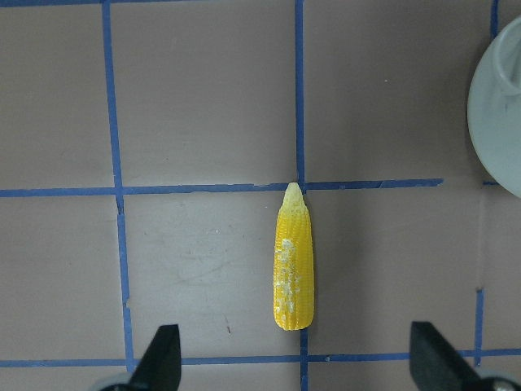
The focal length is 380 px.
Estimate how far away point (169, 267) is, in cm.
50.2
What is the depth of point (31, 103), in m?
0.47
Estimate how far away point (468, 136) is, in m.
0.48
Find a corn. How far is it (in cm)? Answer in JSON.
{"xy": [294, 278], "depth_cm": 47.6}
